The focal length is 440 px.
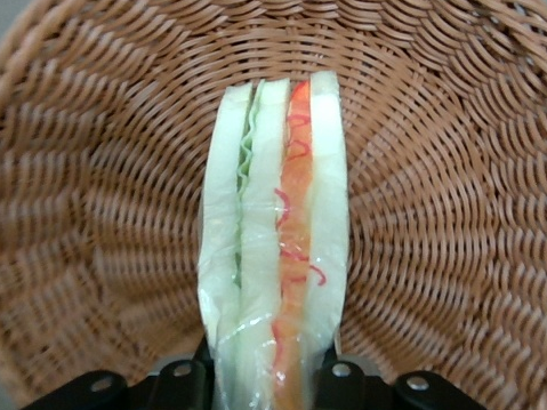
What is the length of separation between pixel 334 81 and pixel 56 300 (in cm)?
18.0

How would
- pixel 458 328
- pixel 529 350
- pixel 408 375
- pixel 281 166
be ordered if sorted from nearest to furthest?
pixel 408 375 < pixel 281 166 < pixel 529 350 < pixel 458 328

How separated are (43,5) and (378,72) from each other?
148 mm

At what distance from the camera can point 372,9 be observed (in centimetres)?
19.5

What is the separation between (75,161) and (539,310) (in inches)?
9.52

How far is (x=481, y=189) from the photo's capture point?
0.220 meters

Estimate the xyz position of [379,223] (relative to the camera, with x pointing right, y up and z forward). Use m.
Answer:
(0.056, -0.010, 0.230)

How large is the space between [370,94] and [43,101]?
0.499 ft

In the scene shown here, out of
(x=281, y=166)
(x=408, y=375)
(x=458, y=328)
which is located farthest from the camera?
(x=458, y=328)

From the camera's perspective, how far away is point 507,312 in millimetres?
217

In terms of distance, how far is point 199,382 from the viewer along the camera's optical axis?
0.117 metres

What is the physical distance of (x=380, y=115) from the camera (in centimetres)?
21.8

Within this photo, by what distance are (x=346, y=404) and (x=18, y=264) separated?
0.614 feet

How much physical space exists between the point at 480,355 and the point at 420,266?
0.055 meters

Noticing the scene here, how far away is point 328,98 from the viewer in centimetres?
16.7

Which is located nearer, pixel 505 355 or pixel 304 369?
pixel 304 369

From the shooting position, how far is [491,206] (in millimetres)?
222

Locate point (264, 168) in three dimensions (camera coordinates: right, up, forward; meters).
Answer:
(-0.003, 0.013, 0.153)

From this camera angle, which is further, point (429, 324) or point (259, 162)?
point (429, 324)

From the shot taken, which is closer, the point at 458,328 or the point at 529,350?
the point at 529,350

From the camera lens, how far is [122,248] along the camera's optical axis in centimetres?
24.7

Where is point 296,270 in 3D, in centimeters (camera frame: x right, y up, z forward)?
(0.7, -2.0, 13.9)

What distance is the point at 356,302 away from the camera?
9.55 inches
